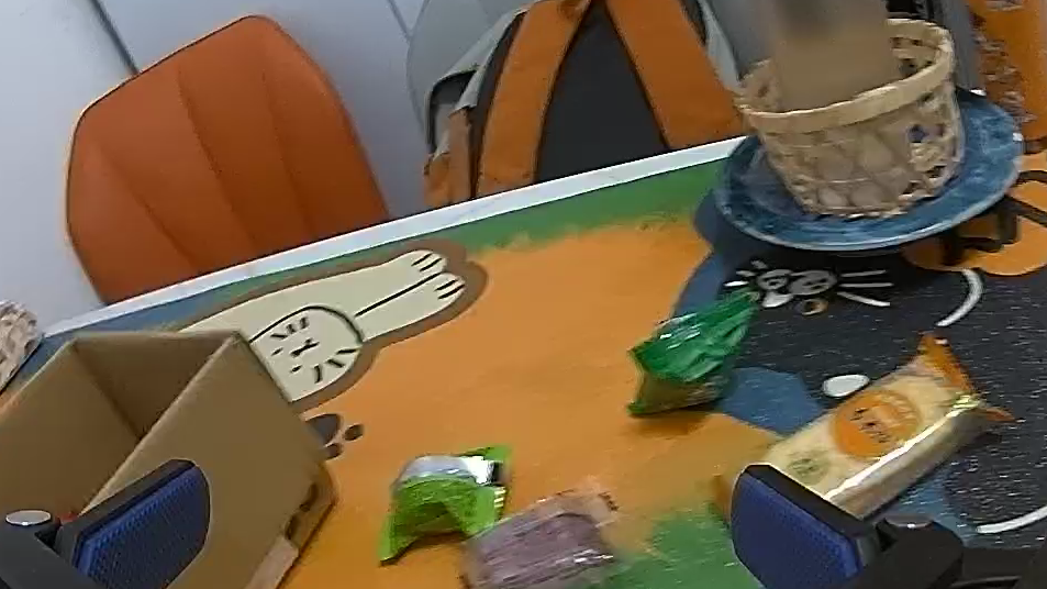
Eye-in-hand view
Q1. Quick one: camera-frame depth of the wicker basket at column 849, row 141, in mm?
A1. about 330 millimetres

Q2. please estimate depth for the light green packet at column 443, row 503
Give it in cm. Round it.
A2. about 32 centimetres

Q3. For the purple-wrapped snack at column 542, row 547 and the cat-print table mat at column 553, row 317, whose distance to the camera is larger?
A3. the cat-print table mat

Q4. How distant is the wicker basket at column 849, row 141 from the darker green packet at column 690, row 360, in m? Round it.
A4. about 0.12 metres

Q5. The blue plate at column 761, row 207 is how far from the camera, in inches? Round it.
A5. about 15 inches

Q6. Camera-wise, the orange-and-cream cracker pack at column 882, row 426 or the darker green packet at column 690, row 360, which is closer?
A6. the orange-and-cream cracker pack

